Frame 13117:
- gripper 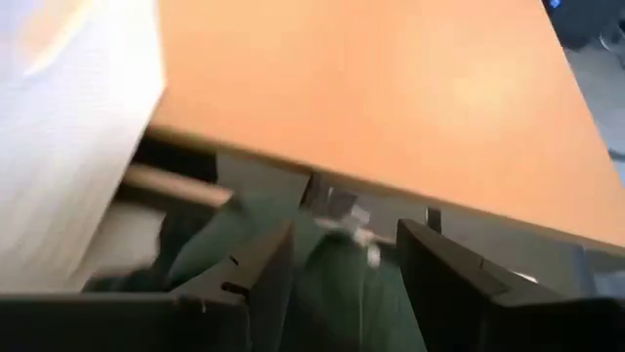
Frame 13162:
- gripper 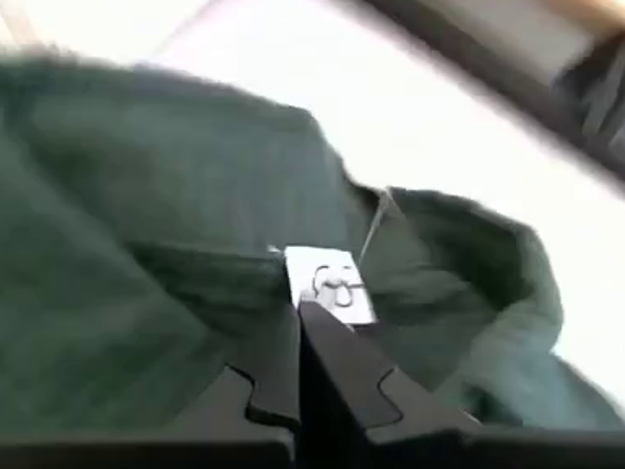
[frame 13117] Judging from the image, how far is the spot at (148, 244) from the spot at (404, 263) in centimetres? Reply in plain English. Between the spot at (148, 244) and the spot at (404, 263), the distance is 29.4 centimeters.
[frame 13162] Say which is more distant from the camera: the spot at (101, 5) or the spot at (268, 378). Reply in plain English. Looking at the spot at (101, 5) and the spot at (268, 378), the one further back is the spot at (101, 5).
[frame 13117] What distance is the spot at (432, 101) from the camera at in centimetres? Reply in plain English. Relative to the camera, the spot at (432, 101) sits at a depth of 49.0 centimeters.
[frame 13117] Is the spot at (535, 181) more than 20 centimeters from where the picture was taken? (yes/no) Yes.
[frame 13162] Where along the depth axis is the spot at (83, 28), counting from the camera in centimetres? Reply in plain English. The spot at (83, 28) has a depth from the camera of 24.5 centimeters.
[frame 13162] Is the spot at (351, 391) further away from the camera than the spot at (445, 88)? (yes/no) No.
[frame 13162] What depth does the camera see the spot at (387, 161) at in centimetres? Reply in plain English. The depth of the spot at (387, 161) is 28.1 centimeters.
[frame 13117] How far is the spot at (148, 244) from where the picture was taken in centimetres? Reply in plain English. The camera sees the spot at (148, 244) at a depth of 31.4 centimeters.
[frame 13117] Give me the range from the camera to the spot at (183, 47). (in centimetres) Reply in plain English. From the lens, the spot at (183, 47) is about 44.5 centimeters away.
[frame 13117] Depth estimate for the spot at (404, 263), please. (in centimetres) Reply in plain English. The spot at (404, 263) lies at roughly 9.6 centimeters from the camera.
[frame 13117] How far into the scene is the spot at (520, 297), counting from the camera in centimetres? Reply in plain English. The z-distance from the camera to the spot at (520, 297) is 5.7 centimeters.
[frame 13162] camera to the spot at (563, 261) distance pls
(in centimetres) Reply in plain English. Measured from the camera, the spot at (563, 261) is 29.1 centimeters away.
